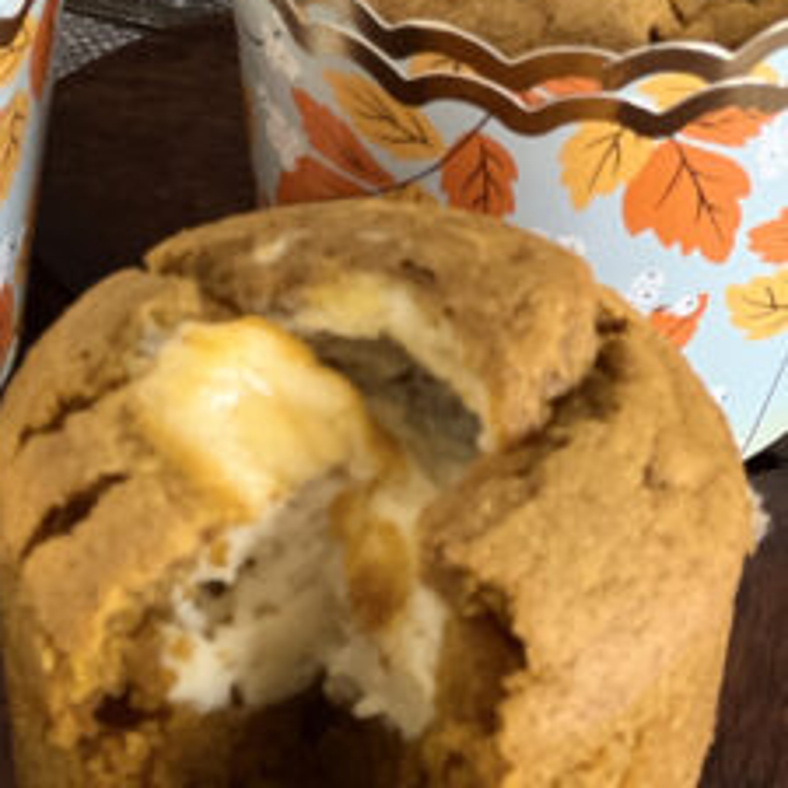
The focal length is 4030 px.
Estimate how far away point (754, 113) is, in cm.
39.2
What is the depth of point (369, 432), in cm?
36.2
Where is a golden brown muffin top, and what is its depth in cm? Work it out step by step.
Position in the image: (443, 362)
Opposite edges: (8, 404), (744, 481)
Size in pixels = √((744 − 8)² + (481 − 404)²) = 740 px
True size ≈ 6.6 cm
Depth = focal length × true size ÷ size in pixels = 4030 × 6.6 ÷ 740 = 35.9 cm
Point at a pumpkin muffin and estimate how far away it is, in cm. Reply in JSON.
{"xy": [365, 572], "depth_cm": 36.5}
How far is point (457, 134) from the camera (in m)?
0.40
